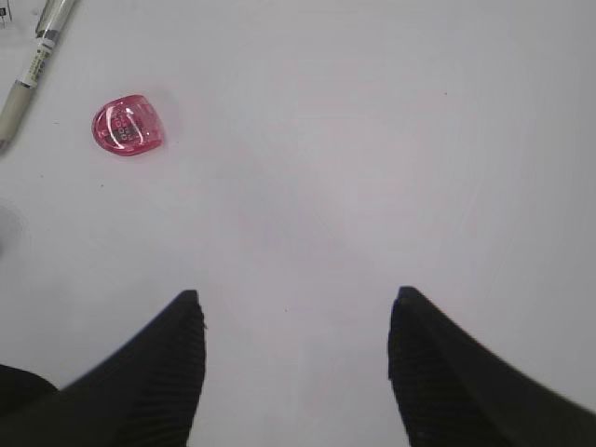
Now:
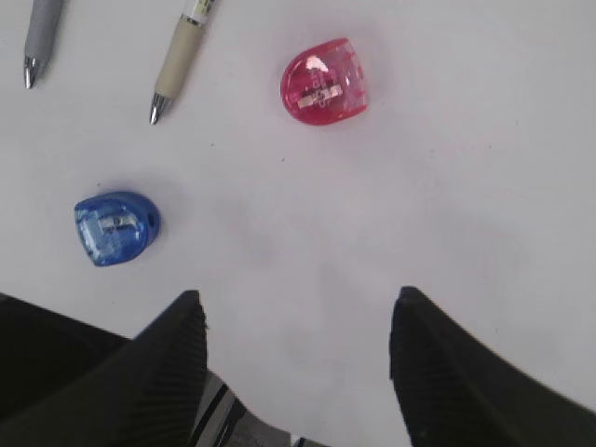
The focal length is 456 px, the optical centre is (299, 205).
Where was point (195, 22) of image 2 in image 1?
[26, 86]
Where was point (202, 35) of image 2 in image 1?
[33, 95]
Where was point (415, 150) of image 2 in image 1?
[204, 173]
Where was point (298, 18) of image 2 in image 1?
[108, 83]
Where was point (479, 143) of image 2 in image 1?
[248, 166]
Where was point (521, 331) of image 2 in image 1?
[301, 307]
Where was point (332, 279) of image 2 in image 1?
[149, 280]
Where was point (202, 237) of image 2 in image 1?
[34, 254]
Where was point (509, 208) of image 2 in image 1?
[277, 211]
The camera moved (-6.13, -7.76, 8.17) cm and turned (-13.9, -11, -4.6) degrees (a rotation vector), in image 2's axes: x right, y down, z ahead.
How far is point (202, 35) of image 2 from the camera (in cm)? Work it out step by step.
Match in image 1: (33, 95)
Lens distortion: small
Corrected for the turn = (33, 95) rotated by (13.9, 11, 4.6) degrees = (135, -34)
Disparity in y = -34 - 35 = -69 px
Pixels from centre = -34 - 205 = -239 px
Depth = (focal length * move down - pixels from centre * move ahead) / disparity = (456 * (-7.76) - (-239) * 8.17) / (-69) = (-3538.56 - (-1952.63)) / (-69) = -1585.93 / (-69) = 23.0 cm
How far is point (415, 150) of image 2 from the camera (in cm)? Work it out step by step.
Match in image 1: (204, 173)
Lens distortion: small
Corrected for the turn = (204, 173) rotated by (13.9, 11, 4.6) degrees = (298, 55)
Disparity in x = 298 - 415 = -117 px
Pixels from centre = 298 - 299 = -1 px
Depth = (focal length * move right - pixels from centre * move ahead) / disparity = (456 * (-6.13) - (-1) * 8.17) / (-117) = (-2795.28 - (-8.17)) / (-117) = -2787.11 / (-117) = 23.8 cm
